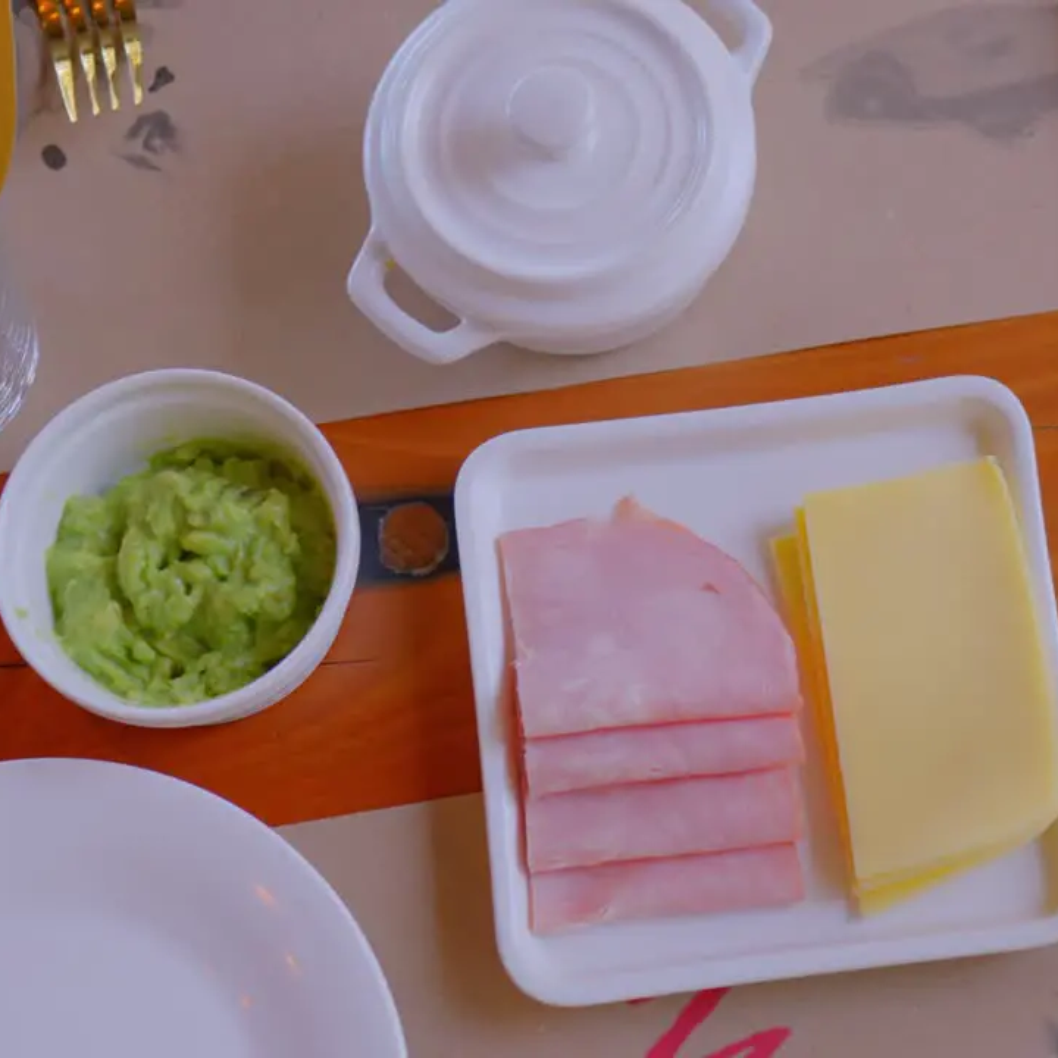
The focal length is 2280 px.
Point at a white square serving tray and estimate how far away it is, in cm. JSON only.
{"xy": [742, 520], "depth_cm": 56.9}
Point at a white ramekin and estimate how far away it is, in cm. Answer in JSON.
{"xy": [121, 453], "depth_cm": 55.0}
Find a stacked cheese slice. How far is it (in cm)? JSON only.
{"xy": [926, 675], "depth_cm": 54.4}
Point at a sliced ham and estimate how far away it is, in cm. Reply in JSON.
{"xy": [639, 628], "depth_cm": 54.8}
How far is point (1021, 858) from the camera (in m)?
0.552
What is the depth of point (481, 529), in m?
0.561
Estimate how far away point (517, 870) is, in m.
0.545
